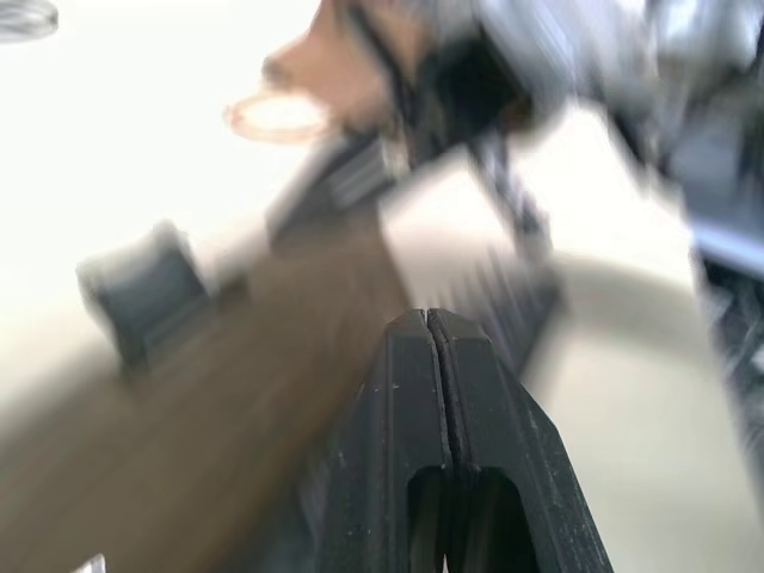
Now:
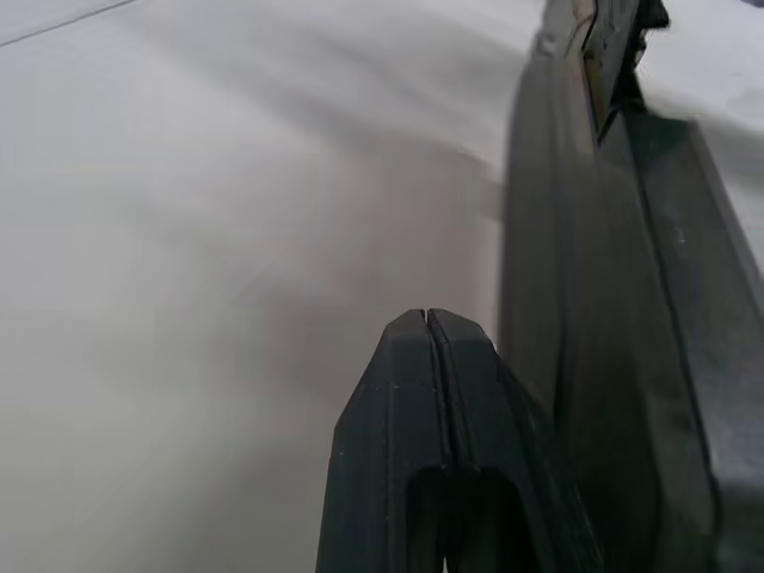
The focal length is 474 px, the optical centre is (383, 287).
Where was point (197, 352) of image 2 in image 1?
out of view
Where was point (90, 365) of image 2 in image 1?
out of view
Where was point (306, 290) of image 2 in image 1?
out of view
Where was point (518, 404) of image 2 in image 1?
on the gripper
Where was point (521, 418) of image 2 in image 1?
on the gripper
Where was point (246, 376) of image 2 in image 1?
out of view
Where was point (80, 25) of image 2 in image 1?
out of view
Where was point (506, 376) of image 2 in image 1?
on the gripper
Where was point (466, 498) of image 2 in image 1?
on the gripper
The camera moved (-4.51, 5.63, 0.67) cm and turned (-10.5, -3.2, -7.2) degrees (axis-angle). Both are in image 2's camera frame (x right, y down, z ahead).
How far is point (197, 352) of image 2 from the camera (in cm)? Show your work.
Match in image 1: out of view, so can't triangulate
Depth by eye ≈ 13.7 cm
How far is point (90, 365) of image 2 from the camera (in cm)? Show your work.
Match in image 1: out of view, so can't triangulate
Depth by eye ≈ 12.9 cm
